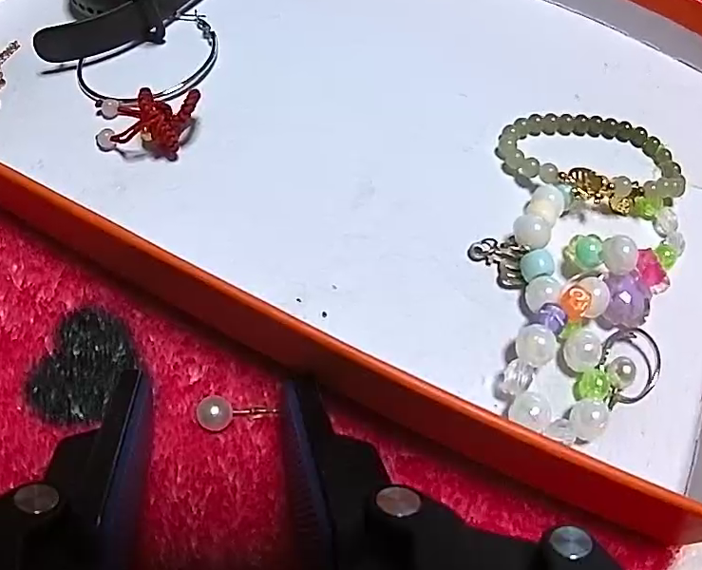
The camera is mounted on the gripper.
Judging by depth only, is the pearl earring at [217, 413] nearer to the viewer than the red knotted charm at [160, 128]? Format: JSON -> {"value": true}
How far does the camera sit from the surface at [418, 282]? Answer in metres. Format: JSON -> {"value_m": 0.123}
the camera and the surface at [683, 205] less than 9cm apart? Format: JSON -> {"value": false}
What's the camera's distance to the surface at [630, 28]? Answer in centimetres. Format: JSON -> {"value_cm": 17.4}
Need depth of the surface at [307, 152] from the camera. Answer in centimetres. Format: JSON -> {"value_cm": 13.8}
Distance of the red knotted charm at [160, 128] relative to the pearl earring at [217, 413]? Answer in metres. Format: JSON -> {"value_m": 0.067}
